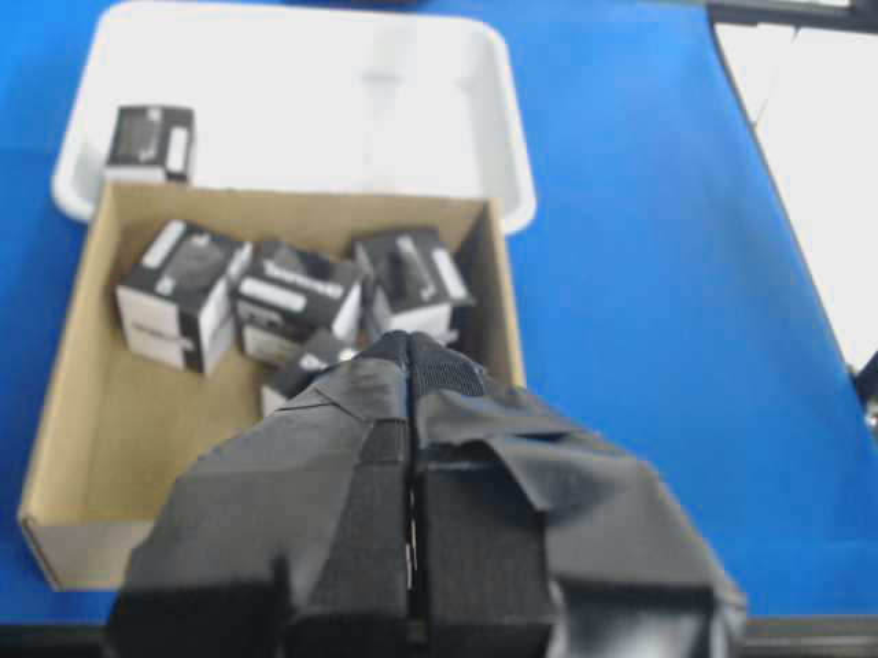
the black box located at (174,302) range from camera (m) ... 0.42
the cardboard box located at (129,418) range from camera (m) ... 0.43
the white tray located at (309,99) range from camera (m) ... 0.62
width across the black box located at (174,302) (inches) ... 2
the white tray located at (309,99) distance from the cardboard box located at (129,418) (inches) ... 11
